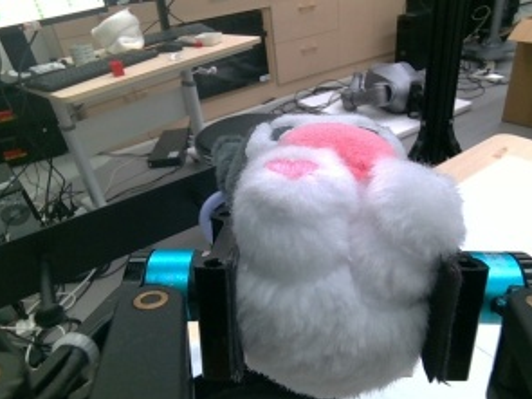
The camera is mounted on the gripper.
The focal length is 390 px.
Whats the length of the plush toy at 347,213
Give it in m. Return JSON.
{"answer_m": 0.066}

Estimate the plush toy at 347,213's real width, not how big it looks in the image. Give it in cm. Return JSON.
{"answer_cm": 4.6}

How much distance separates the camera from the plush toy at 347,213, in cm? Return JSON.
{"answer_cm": 7.5}

